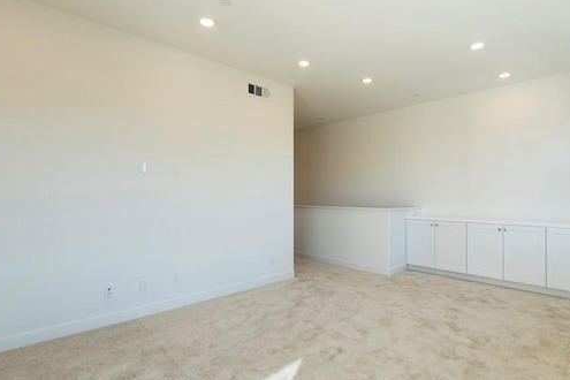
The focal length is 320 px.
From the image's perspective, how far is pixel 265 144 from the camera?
177 inches

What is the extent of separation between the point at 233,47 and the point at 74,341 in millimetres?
3304

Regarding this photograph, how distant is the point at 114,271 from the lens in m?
3.13

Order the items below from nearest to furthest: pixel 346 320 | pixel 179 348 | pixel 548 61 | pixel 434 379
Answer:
pixel 434 379 → pixel 179 348 → pixel 346 320 → pixel 548 61

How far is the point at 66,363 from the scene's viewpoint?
7.71 ft

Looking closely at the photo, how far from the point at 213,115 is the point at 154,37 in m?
1.01

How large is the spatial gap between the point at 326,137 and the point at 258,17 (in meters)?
4.35

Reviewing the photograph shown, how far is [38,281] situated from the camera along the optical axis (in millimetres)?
2714

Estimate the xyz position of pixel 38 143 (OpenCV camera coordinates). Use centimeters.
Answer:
(-215, -40, 277)

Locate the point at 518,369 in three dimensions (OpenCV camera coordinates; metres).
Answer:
(1.69, 1.30, 2.24)

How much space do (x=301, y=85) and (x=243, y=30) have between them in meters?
1.69

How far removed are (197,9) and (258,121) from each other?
1.73m

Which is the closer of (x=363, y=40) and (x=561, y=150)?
(x=363, y=40)

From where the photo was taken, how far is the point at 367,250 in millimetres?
5161

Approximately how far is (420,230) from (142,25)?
4.66 meters

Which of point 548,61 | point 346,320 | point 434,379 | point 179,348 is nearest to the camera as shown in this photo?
point 434,379

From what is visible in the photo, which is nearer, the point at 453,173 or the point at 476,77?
the point at 476,77

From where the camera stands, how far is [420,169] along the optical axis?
5.64 meters

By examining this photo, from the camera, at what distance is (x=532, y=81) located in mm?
4527

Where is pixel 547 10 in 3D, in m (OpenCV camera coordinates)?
(2.33, -1.58, 2.91)

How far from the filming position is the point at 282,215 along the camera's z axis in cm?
471

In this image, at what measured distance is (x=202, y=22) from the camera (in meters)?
3.10
